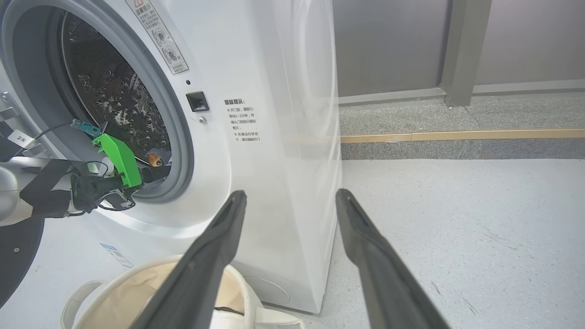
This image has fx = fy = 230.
In the comparison between pixel (132, 108) and the washing machine seen at (274, 160), the closer to the camera is the washing machine seen at (274, 160).
From the viewpoint of this photo, pixel (372, 111) is 39.7in away.
The distance separating pixel (319, 18) and pixel (199, 170) is roughly 12.7in.
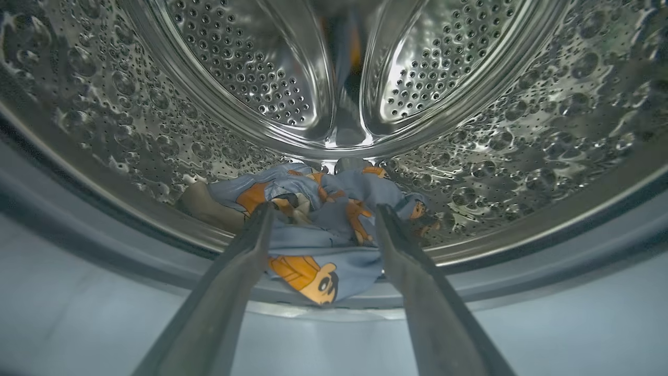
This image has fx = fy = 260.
From the viewpoint of this photo, pixel (355, 362) is 6.0in away.
The distance separating pixel (355, 362) and pixel (282, 348) is roughly 1.8in.
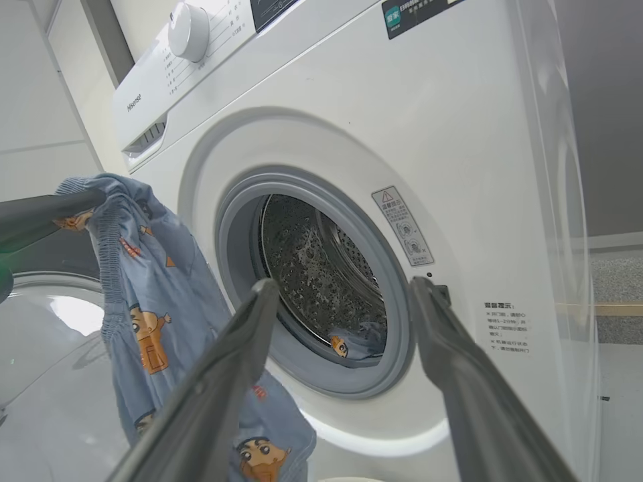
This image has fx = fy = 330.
From the viewpoint of this photo, pixel (292, 112) is 13.0in away.
The distance separating pixel (292, 112) and pixel (397, 440) is roughly 16.7in.
